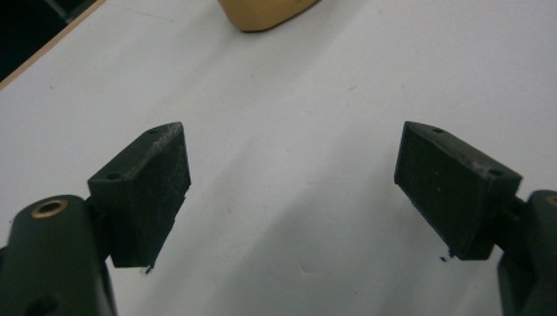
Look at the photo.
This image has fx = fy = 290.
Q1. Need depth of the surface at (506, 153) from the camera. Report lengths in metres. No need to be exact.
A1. approximately 0.11 metres

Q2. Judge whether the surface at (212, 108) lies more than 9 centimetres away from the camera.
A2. yes

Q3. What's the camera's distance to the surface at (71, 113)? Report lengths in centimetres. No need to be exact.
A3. approximately 23 centimetres

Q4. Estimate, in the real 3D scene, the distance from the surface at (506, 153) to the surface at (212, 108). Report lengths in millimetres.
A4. approximately 146 millimetres

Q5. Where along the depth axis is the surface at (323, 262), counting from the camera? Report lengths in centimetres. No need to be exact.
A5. approximately 11 centimetres

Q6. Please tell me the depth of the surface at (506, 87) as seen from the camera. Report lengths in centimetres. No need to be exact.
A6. approximately 12 centimetres

